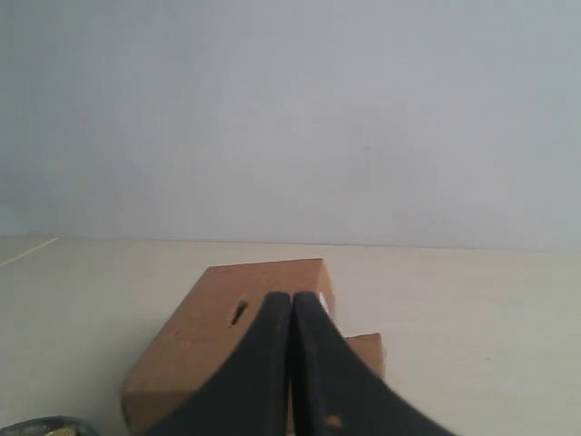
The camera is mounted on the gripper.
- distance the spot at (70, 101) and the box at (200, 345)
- 71.4 centimetres
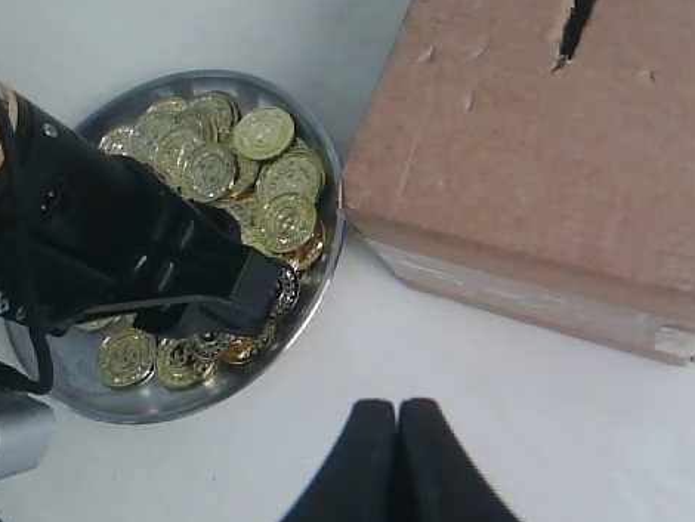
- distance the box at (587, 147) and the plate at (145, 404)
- 24.7 centimetres
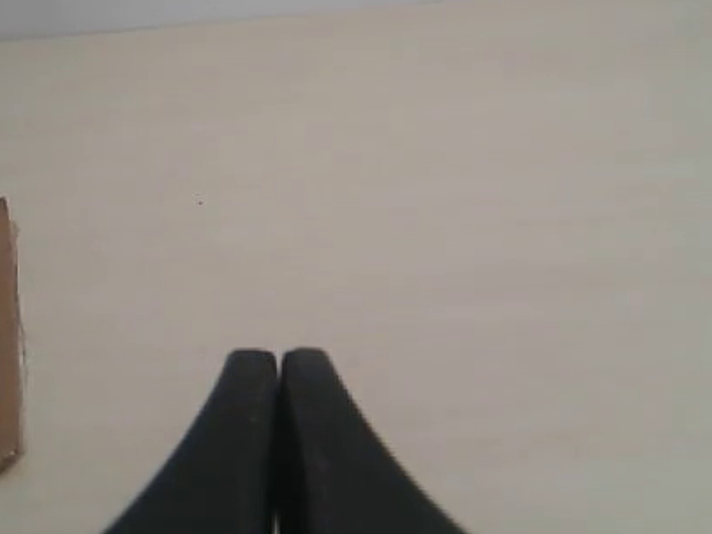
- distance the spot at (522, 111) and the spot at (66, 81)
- 31.5 centimetres
